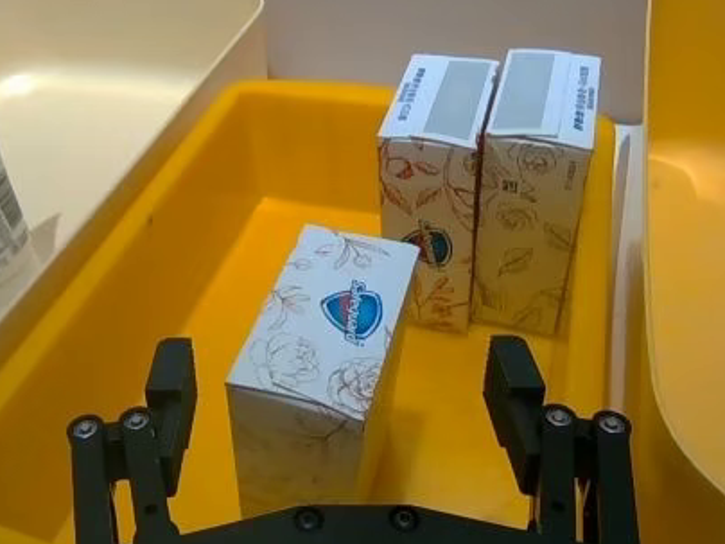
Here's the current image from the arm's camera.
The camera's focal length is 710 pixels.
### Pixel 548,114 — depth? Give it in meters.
0.245 meters

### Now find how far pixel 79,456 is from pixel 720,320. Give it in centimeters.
27.4 centimeters

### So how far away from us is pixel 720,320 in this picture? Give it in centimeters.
31.8 centimeters

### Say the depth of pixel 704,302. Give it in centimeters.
32.4 centimeters

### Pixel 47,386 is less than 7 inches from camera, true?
no

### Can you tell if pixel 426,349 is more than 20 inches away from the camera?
no

